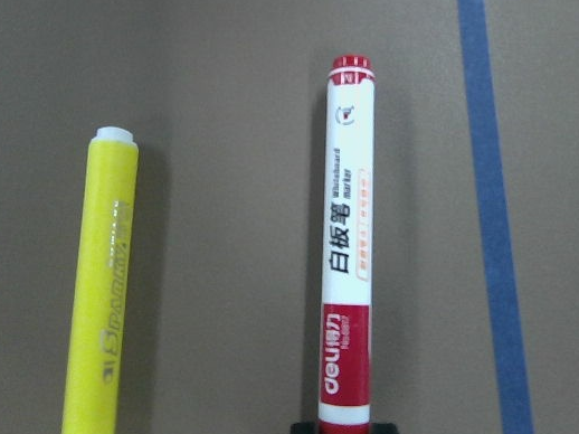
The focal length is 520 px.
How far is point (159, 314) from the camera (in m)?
0.170
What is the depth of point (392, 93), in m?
0.186
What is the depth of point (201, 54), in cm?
18.8
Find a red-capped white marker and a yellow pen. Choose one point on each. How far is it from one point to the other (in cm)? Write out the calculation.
Red-capped white marker: at (350, 263), depth ≈ 15.6 cm
Yellow pen: at (103, 296), depth ≈ 15.9 cm
Offset in the image plane ≈ 7.6 cm
Depth offset = 15.9 - 15.6 = 0.3 cm
Total distance = √(offset in the image plane² + depth offset²) = √(7.6² + 0.3²) = 7.6 cm
